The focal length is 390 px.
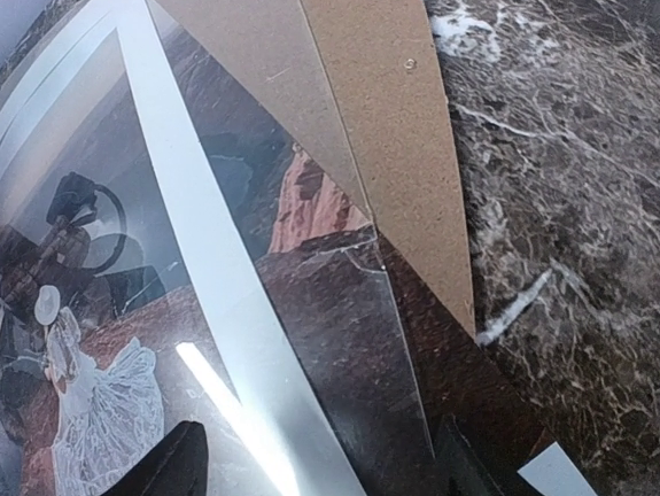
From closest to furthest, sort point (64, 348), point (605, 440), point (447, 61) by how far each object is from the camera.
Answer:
point (605, 440) < point (447, 61) < point (64, 348)

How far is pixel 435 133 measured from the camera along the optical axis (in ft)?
0.40

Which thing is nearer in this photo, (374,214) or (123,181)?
(374,214)

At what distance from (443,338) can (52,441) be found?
0.19 meters

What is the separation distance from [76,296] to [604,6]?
26.1 centimetres

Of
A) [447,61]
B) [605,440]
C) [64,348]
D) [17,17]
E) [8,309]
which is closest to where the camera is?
[605,440]

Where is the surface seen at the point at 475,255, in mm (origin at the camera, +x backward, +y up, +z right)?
(-111, -2, 43)

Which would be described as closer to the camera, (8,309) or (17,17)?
(8,309)

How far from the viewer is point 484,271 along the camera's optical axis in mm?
109

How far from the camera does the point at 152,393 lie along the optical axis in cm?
13.3

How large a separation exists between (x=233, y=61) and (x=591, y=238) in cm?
15.3

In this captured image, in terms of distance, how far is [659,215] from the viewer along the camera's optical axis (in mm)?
93

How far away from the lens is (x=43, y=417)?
0.15 meters

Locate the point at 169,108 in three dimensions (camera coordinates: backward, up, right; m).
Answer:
(-0.162, 0.064, -0.073)

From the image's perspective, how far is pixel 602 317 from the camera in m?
0.09

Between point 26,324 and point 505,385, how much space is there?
0.750 feet

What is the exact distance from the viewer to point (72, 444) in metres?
0.14

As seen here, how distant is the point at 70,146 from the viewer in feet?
0.61

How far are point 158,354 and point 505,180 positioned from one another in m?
0.14

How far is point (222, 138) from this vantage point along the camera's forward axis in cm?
14.6

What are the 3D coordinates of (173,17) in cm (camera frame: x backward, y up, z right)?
(-18.0, 12.7, -8.5)

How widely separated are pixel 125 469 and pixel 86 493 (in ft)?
0.12

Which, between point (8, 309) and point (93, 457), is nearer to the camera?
point (93, 457)
